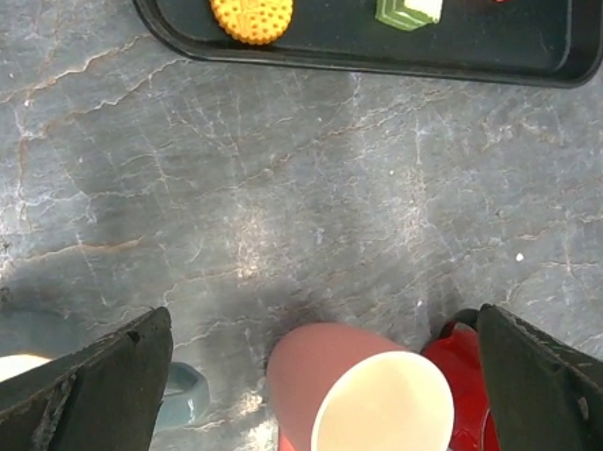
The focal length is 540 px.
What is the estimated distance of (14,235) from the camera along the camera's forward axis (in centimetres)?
28.4

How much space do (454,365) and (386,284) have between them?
7.2cm

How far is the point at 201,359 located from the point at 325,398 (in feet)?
0.358

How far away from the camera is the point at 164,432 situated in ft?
1.051

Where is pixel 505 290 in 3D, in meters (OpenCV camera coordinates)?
(0.162, 0.052, 0.413)

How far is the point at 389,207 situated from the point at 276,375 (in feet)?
0.450

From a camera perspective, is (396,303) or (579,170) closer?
(396,303)

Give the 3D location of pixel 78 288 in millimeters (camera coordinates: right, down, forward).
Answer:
(-122, 35, 298)

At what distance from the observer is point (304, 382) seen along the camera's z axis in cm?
27.0

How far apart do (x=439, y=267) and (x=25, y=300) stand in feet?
0.877

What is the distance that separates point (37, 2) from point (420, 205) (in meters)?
0.257

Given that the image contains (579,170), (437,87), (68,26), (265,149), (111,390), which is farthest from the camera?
(579,170)

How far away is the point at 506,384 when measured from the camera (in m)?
0.120

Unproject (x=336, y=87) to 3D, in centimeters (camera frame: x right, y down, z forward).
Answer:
(2.3, -8.8, 34.6)

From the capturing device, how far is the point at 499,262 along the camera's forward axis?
408 millimetres

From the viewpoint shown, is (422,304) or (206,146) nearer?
(206,146)

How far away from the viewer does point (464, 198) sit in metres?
0.391

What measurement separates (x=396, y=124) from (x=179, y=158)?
14.7 cm

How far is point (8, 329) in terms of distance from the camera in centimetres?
24.2

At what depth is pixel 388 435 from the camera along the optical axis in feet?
0.960

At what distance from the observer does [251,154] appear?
32.9 cm

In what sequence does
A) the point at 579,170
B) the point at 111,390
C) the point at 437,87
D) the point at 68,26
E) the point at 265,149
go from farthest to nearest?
the point at 579,170
the point at 437,87
the point at 265,149
the point at 68,26
the point at 111,390

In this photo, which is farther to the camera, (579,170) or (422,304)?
(579,170)
